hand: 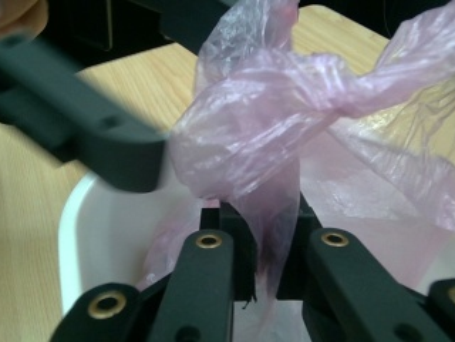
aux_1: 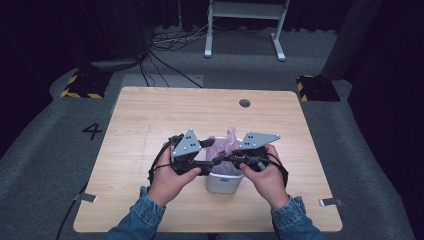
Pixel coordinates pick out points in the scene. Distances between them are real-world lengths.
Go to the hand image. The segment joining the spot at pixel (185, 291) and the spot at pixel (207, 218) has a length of 3.5 centimetres.
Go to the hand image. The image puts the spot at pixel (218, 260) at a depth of 6.4 centimetres.
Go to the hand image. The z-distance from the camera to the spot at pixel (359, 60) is 46.0 centimetres.
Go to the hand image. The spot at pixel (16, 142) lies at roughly 35.8 centimetres from the camera.
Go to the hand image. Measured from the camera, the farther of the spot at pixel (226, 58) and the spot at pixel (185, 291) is the spot at pixel (226, 58).
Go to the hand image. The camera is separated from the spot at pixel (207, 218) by 8.9 centimetres.
